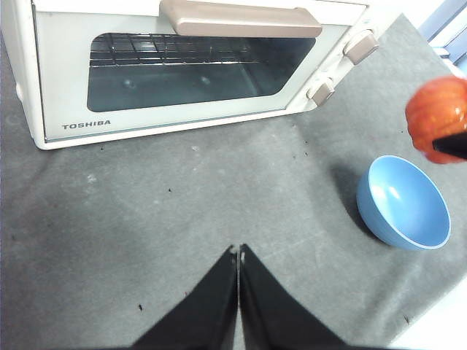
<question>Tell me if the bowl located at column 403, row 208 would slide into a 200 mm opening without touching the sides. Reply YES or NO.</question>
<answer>YES.</answer>
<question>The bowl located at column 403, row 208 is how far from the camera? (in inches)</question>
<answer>Estimated at 19.6 in.</answer>
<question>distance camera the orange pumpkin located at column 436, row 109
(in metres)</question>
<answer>The camera is 0.297 m from the orange pumpkin located at column 436, row 109.</answer>
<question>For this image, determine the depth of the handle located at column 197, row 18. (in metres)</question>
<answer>It's about 0.222 m away.</answer>
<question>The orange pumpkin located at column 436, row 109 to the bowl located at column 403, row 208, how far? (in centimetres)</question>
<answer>23.8 cm or so.</answer>
